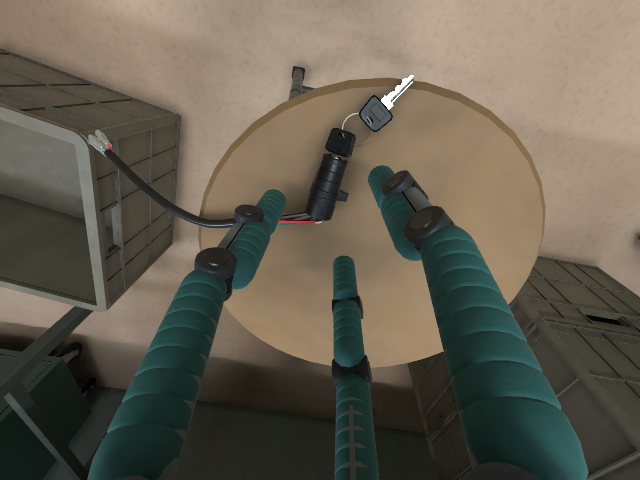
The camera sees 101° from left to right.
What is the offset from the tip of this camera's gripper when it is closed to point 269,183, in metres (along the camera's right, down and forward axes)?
(-0.050, -0.038, 0.052)

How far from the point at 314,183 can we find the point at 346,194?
26 millimetres

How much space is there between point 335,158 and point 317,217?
0.046 m

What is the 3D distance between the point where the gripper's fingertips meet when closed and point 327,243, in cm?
8.1

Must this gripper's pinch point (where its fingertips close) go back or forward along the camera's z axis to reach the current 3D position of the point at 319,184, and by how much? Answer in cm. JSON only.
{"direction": "forward", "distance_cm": 2.9}

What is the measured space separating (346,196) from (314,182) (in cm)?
2.7

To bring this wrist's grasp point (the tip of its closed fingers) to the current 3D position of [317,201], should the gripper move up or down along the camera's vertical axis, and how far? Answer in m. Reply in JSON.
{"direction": "up", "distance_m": 0.020}

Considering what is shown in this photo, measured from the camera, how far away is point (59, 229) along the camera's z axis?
781mm

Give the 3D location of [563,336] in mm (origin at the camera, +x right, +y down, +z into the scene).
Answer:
(521, 206, 561)

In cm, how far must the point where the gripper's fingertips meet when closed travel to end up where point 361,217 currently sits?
7.1

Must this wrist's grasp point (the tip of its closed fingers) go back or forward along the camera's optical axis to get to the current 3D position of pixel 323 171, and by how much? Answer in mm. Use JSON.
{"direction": "forward", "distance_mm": 26}

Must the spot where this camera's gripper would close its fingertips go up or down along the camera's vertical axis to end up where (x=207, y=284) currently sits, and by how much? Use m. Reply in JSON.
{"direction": "down", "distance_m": 0.024}

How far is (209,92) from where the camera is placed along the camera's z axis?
674 mm

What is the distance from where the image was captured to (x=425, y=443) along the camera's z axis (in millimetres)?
1509

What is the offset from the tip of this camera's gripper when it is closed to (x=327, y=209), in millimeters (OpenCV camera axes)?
(-2, -14, 35)

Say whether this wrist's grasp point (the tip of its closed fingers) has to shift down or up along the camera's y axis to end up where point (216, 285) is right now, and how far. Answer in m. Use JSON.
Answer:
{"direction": "down", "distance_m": 0.025}

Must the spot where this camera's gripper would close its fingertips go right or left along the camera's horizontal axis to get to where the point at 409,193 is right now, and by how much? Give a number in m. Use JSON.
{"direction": "right", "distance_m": 0.030}

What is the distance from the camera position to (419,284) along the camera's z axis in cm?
26.7

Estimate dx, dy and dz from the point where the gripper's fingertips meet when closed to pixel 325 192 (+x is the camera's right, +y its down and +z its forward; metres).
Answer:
(-0.004, -0.026, 0.029)

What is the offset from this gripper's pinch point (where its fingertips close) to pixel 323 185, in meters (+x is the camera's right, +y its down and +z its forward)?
(-0.005, -0.031, 0.028)
